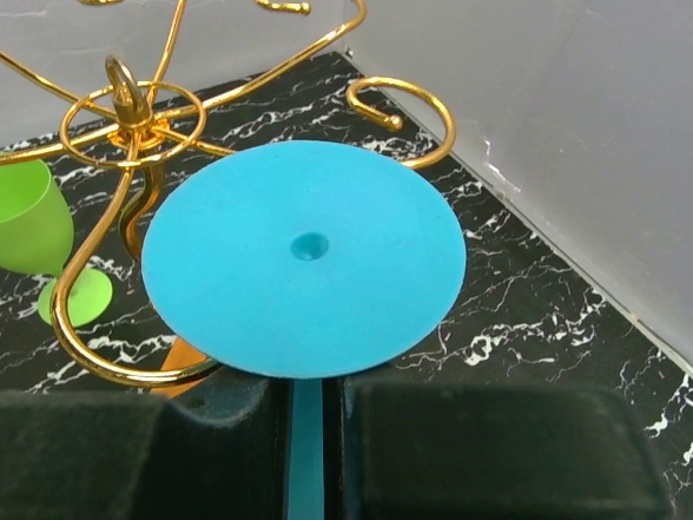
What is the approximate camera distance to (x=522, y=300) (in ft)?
1.760

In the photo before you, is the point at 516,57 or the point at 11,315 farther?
the point at 516,57

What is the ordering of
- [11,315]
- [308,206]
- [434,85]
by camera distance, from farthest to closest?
[434,85]
[11,315]
[308,206]

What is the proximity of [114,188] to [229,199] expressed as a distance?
21.40 inches

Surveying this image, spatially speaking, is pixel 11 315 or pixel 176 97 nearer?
pixel 11 315

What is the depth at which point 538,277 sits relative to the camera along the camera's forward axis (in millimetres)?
557

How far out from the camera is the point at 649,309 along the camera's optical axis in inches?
20.97

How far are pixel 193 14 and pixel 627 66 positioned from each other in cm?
56.4

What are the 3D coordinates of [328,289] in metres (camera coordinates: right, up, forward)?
(-0.004, -0.006, 0.100)

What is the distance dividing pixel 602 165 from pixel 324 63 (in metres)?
0.481

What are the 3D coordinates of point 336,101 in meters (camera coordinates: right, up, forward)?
(-0.016, 0.248, 0.729)

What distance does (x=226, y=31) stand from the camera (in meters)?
0.711

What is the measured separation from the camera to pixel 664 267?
509 mm

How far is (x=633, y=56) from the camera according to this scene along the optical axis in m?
0.457

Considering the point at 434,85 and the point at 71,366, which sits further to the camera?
the point at 434,85

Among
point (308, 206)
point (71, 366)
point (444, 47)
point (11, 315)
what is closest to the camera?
point (71, 366)

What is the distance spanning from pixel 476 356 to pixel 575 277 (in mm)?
493

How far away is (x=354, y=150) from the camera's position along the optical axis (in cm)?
12.9

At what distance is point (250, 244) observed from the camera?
10.8 cm

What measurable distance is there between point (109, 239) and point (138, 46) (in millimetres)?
304

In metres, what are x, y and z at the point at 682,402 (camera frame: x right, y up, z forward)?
(0.050, -0.021, 0.069)

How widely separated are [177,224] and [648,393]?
10.0cm

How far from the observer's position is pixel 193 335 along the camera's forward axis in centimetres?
8.9
